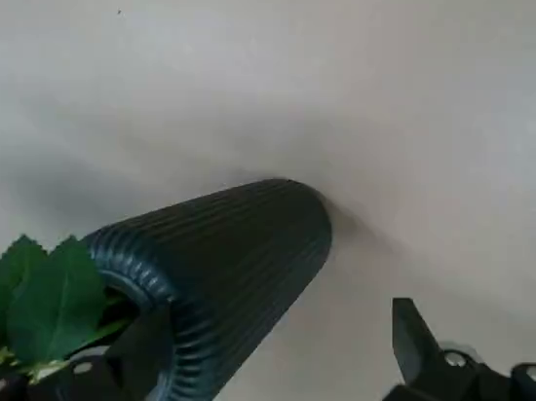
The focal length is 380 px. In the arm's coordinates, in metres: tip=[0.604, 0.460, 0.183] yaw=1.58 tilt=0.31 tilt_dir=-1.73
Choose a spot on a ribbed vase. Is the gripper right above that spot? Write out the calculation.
Ribbed vase: at (227, 259)
Where the gripper would land: (357, 220)
Offset right in the picture ≈ -0.034 m
Offset up in the picture ≈ 0.010 m (measured in the arm's xy plane; from this camera angle, the point appears below the landing spot)
Picture right, in the arm's axes = (cos(yaw), sin(yaw)) = (cos(1.58), sin(1.58)) = (-0.009, 1.000)
Picture up, in the arm's axes = (-sin(yaw), cos(yaw)) = (-1.000, -0.009)
Move = offset right · picture right + offset up · picture up = -0.034 · (-0.009, 1.000) + 0.010 · (-1.000, -0.009) = (-0.010, -0.034) m
Target = tip + move = (0.604, 0.460) + (-0.010, -0.034) = (0.594, 0.426) m
Length of the move = √((-0.010)² + (-0.034)²) = 0.035 m
Lined up (within 0.02 m)? 0.035 ≥ 0.02, so no
